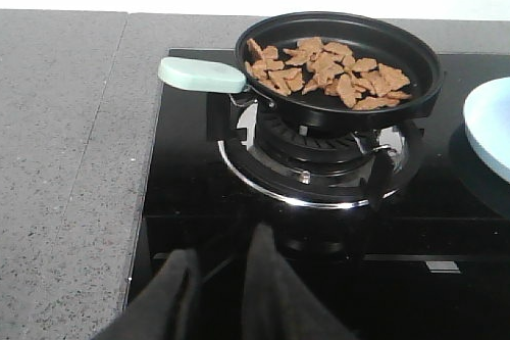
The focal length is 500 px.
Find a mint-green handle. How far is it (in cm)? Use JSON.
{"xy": [202, 74], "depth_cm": 32.5}
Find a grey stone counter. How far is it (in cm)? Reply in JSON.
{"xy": [16, 185], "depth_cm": 41.5}
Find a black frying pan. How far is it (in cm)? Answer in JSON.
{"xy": [415, 102], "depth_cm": 35.4}
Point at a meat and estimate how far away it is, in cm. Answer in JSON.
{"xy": [333, 63], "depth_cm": 42.2}
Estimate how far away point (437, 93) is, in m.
0.370
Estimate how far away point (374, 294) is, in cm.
33.8
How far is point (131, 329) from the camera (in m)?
0.082
